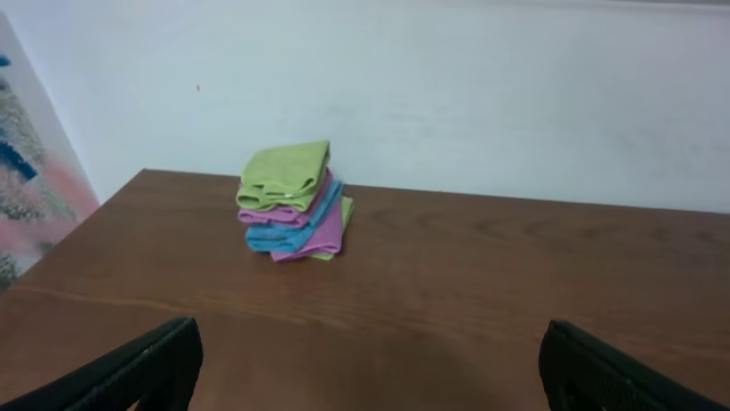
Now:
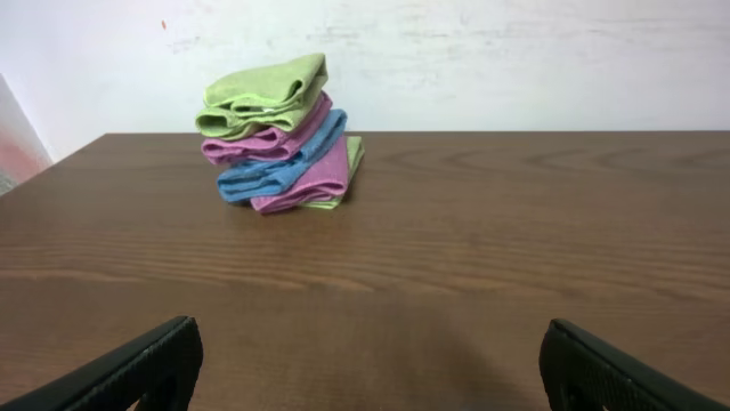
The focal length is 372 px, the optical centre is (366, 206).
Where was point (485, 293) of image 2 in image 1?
[427, 336]
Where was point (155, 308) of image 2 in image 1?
[209, 334]
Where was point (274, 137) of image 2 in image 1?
[291, 212]
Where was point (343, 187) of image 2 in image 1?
[338, 247]
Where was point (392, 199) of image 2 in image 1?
[373, 254]
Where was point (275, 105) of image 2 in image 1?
[293, 192]
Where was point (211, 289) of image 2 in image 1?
[246, 322]
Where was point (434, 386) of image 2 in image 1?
[387, 396]
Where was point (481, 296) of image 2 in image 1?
[425, 337]
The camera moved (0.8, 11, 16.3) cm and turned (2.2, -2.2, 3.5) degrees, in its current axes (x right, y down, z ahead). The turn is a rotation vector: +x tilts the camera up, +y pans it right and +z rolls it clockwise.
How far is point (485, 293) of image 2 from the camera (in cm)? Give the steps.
Same point in image 1: (427, 336)
Lens distortion: small
Corrected for the turn = (427, 336) rotated by (-2.2, 2.2, -3.5) degrees = (451, 349)
Shift in y = 349 - 293 = 56 px
Pixels from centre = 349 - 206 = 143 px
Depth = (focal length × move down - pixels from centre × move ahead) / shift = (372 × 11 - 143 × 16.3) / 56 = (4092 - 2330.9) / 56 = 1761.1 / 56 = 31.4 cm
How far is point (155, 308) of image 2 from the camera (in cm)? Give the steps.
Same point in image 1: (209, 334)
Lens distortion: small
Corrected for the turn = (209, 334) rotated by (-2.2, 2.2, -3.5) degrees = (232, 357)
Shift in x = 232 - 155 = 77 px
Pixels from centre = 232 - 366 = -134 px
Depth = (focal length × move right - pixels from centre × move ahead) / shift = (372 × 0.8 - (-134) × 16.3) / 77 = (297.6 - (-2184.2)) / 77 = 2481.8 / 77 = 32.2 cm
